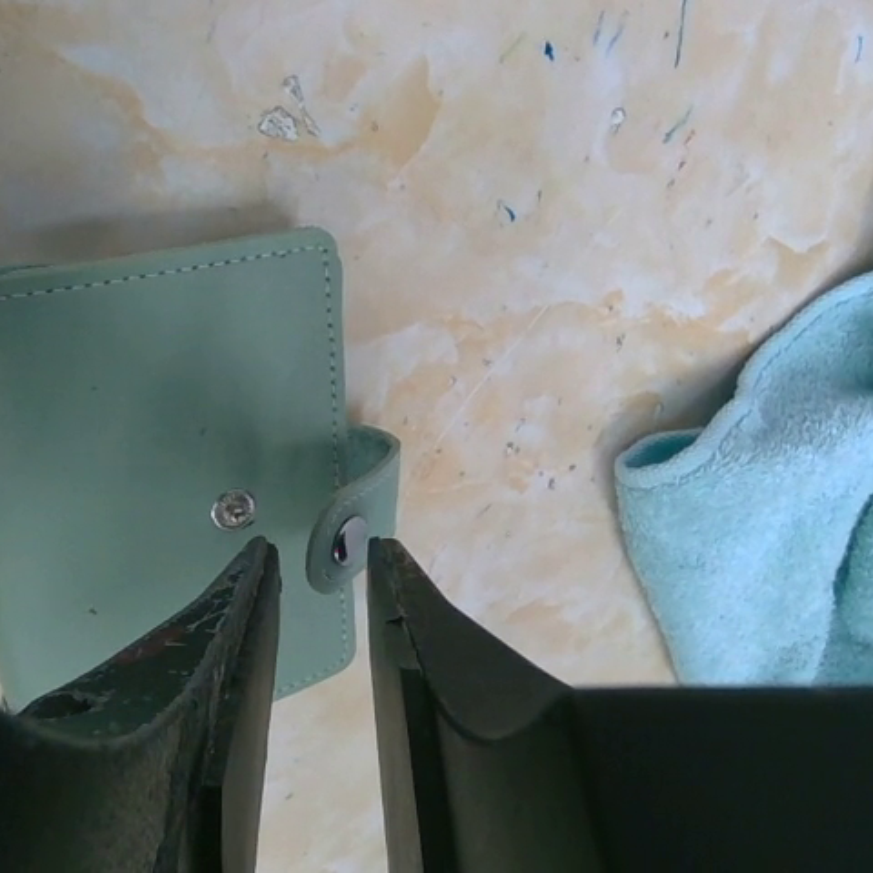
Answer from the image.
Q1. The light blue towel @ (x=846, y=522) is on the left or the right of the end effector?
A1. right

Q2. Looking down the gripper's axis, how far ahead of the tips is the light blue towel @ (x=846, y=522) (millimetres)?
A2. 67

